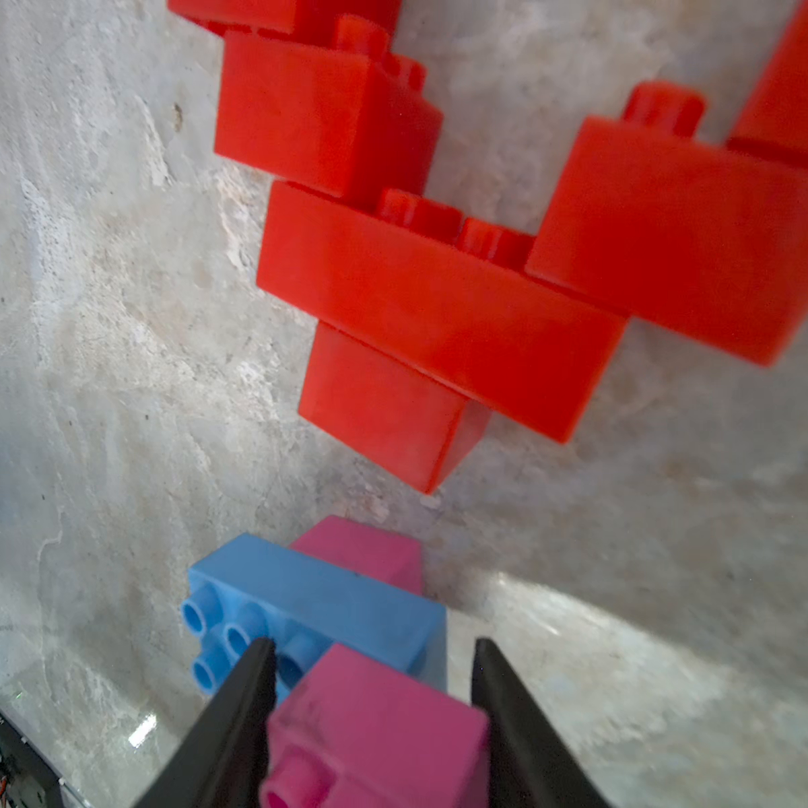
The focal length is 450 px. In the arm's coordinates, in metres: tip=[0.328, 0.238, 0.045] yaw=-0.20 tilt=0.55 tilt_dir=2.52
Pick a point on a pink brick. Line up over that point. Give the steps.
Pink brick: pixel (375, 742)
Spot straight below the gripper: (385, 663)
Error right in the picture ≈ 0.010 m, ignoring height (the point only appears left of the landing spot because of the viewpoint)
Error up in the picture ≈ 0.008 m, ignoring height (the point only appears below the landing spot because of the viewpoint)
Picture right, in the arm's axes = (cos(yaw), sin(yaw)) = (cos(-0.20), sin(-0.20)) = (0.980, -0.199)
Picture up, in the arm's axes = (-sin(yaw), cos(yaw)) = (0.199, 0.980)
Move = error right · picture right + error up · picture up = 0.010 · (0.980, -0.199) + 0.008 · (0.199, 0.980) = (0.011, 0.006) m
New position = tip + move = (0.328, 0.238) + (0.011, 0.006) = (0.339, 0.244) m
Length of the move = √(0.011² + 0.006²) = 0.013 m
Lined up before the move (within 0.02 m)? 0.013 < 0.02, so yes
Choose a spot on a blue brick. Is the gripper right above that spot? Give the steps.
Blue brick: pixel (262, 590)
Spot straight below the gripper: (385, 663)
Error right in the picture ≈ -0.029 m
Error up in the picture ≈ 0.008 m
Picture right, in the arm's axes = (cos(yaw), sin(yaw)) = (cos(-0.20), sin(-0.20)) = (0.980, -0.199)
Picture up, in the arm's axes = (-sin(yaw), cos(yaw)) = (0.199, 0.980)
Move = error right · picture right + error up · picture up = -0.029 · (0.980, -0.199) + 0.008 · (0.199, 0.980) = (-0.027, 0.014) m
New position = tip + move = (0.328, 0.238) + (-0.027, 0.014) = (0.301, 0.252) m
Length of the move = √((-0.027)² + 0.014²) = 0.030 m
Lined up (within 0.02 m)? 0.030 ≥ 0.02, so no
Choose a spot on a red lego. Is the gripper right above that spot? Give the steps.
Red lego: pixel (330, 119)
Spot straight below the gripper: (385, 663)
Error right in the picture ≈ -0.011 m
Error up in the picture ≈ 0.097 m
Picture right, in the arm's axes = (cos(yaw), sin(yaw)) = (cos(-0.20), sin(-0.20)) = (0.980, -0.199)
Picture up, in the arm's axes = (-sin(yaw), cos(yaw)) = (0.199, 0.980)
Move = error right · picture right + error up · picture up = -0.011 · (0.980, -0.199) + 0.097 · (0.199, 0.980) = (0.009, 0.097) m
New position = tip + move = (0.328, 0.238) + (0.009, 0.097) = (0.337, 0.335) m
Length of the move = √(0.009² + 0.097²) = 0.097 m
Lined up (within 0.02 m)? 0.097 ≥ 0.02, so no
